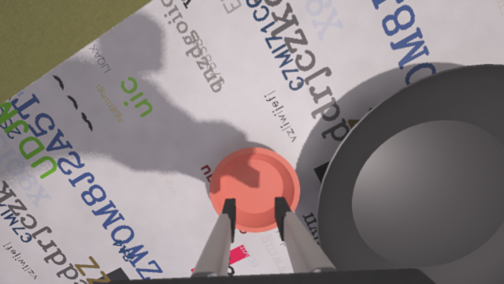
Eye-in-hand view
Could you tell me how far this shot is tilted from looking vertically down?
Approximately 10°
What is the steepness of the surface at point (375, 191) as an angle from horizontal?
Approximately 0°
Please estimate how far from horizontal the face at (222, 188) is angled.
Approximately 45°
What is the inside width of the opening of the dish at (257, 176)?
Approximately 2.8 inches
